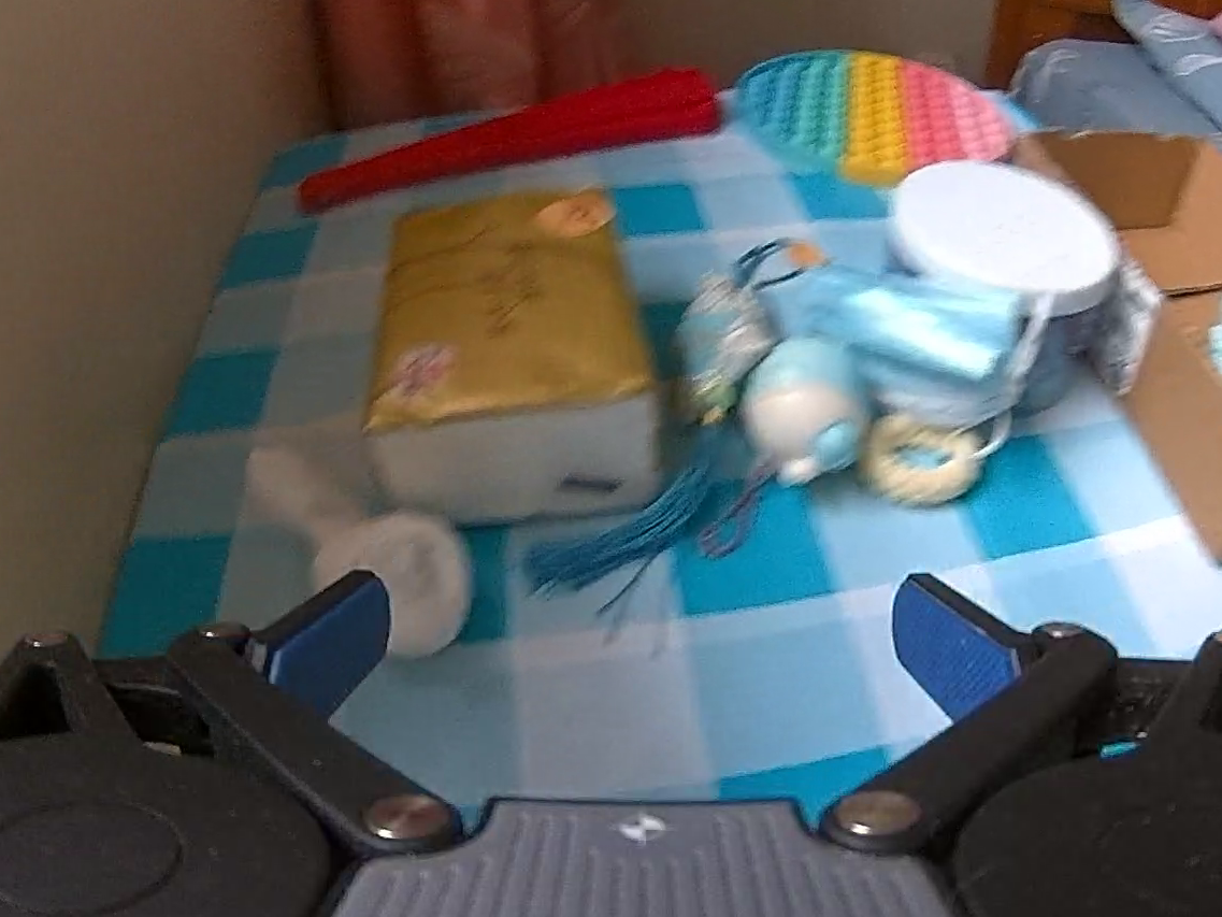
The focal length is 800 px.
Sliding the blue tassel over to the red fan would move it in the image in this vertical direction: up.
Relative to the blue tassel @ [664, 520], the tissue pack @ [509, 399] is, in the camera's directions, 0.049m left, 0.043m up and 0.029m back.
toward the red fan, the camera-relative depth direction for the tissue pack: farther
